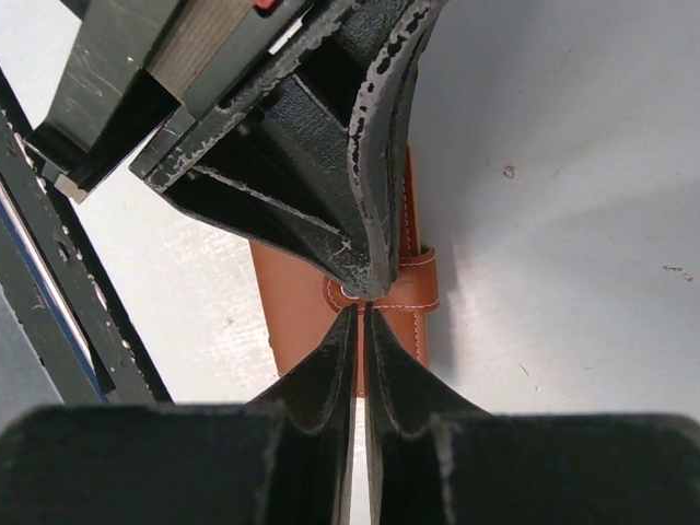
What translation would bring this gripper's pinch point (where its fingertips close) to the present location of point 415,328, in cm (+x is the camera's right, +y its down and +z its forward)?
(2.1, 0.8, 2.7)

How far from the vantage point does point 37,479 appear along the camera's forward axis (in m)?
0.031

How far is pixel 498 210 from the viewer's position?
0.520 feet

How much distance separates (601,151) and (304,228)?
0.299 feet

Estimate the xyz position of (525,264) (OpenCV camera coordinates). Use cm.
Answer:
(6.0, 0.1, 16.0)

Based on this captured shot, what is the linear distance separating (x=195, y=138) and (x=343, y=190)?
1.51 inches

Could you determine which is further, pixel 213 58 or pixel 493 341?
pixel 493 341

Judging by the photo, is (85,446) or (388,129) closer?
(85,446)

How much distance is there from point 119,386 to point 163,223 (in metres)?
0.148

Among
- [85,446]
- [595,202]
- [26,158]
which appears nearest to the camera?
[85,446]

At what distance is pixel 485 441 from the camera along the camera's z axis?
32mm

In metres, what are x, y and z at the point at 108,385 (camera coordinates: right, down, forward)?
(-0.170, 0.087, 0.336)

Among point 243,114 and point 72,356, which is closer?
point 243,114

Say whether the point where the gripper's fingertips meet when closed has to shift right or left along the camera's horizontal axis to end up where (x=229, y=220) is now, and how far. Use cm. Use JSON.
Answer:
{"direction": "left", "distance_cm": 3.8}

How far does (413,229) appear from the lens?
168 millimetres

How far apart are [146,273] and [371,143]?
0.214 meters

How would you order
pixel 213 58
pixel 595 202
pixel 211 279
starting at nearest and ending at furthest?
pixel 213 58
pixel 595 202
pixel 211 279

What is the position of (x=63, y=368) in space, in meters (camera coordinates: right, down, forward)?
(-0.214, 0.079, 0.358)

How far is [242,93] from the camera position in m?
0.088

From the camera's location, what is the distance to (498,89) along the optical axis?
145 millimetres

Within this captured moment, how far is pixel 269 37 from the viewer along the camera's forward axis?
0.070 metres

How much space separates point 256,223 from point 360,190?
45 millimetres

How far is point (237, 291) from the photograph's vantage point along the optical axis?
0.784 feet

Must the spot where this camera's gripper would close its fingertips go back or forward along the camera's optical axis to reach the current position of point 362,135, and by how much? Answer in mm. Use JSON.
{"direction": "back", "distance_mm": 55}

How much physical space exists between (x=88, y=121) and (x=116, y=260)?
211 mm

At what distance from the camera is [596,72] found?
131 mm

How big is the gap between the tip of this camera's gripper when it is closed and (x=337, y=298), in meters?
0.043
